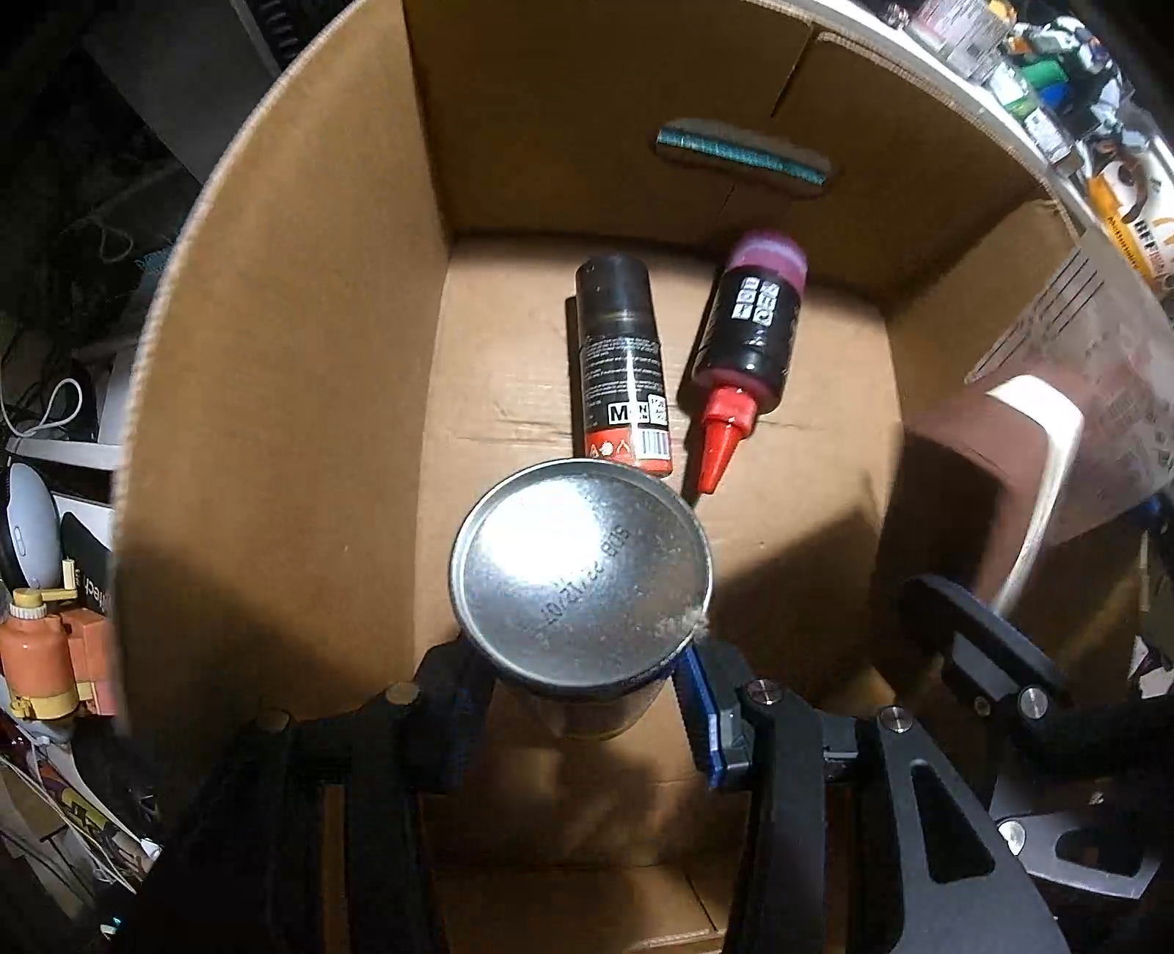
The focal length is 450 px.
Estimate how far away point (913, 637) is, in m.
0.09
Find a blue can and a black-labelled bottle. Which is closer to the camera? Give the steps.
Blue can: pixel (580, 581), depth ≈ 7.2 cm
Black-labelled bottle: pixel (749, 338), depth ≈ 17.1 cm
Comparison: 7.2 < 17.1
Answer: blue can
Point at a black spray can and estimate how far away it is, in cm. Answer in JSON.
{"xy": [621, 366], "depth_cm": 17.0}
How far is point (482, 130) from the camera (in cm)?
13.2
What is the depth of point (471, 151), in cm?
14.3
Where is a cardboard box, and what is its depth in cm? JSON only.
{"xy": [292, 366], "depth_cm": 7.9}
